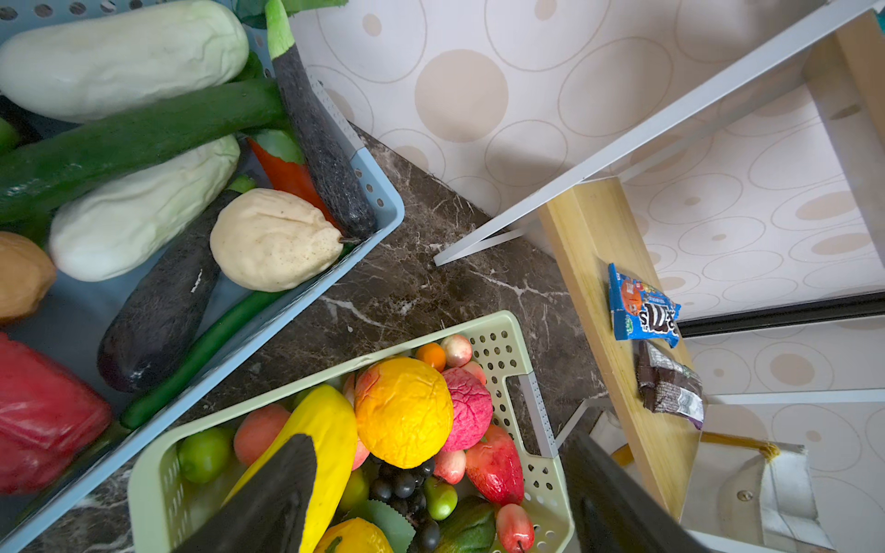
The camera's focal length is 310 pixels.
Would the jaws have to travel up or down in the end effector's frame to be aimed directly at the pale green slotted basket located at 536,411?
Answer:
Down.
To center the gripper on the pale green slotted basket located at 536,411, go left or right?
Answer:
Right.
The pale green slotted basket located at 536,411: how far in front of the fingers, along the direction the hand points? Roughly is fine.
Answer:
Approx. 6 inches.
